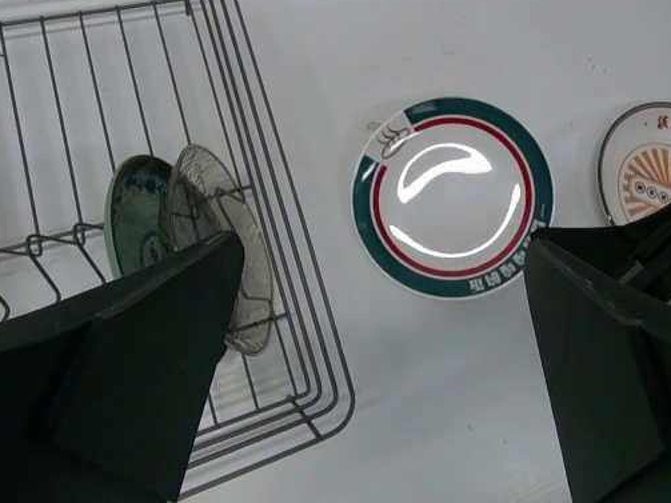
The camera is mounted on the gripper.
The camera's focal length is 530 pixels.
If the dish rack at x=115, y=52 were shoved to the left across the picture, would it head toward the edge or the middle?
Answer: The edge.
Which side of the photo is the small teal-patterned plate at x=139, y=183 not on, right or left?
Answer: Right.
